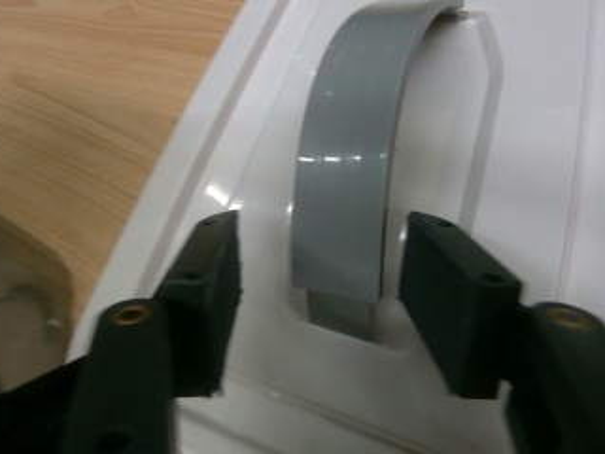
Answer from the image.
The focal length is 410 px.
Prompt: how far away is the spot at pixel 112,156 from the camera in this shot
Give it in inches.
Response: 6.9

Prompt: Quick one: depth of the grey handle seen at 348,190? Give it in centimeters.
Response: 9.8

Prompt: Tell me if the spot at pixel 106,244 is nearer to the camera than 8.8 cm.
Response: no

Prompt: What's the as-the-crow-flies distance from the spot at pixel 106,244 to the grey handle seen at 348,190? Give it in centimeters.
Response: 10.6

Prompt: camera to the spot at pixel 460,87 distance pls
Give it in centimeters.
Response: 15.2

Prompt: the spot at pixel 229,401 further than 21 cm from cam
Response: no

